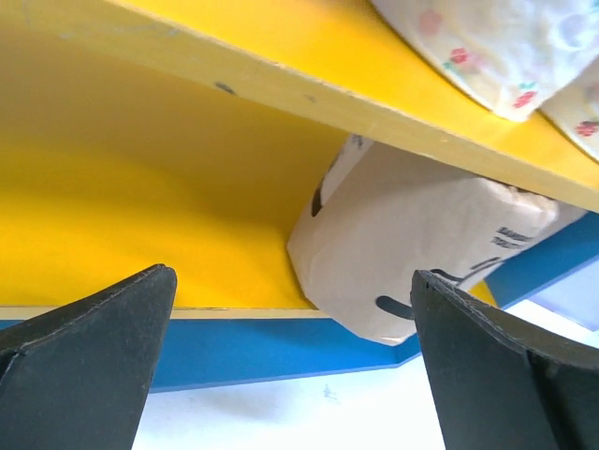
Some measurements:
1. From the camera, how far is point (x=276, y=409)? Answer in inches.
It's 13.3 inches away.
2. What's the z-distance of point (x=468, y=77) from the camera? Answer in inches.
Somewhere near 6.3 inches.
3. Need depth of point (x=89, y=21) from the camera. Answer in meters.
The depth is 0.079 meters.
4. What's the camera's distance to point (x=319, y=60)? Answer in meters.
Approximately 0.110 meters.
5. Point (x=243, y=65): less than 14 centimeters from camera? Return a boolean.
true
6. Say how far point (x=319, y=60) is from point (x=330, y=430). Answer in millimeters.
Roughly 329 millimeters.
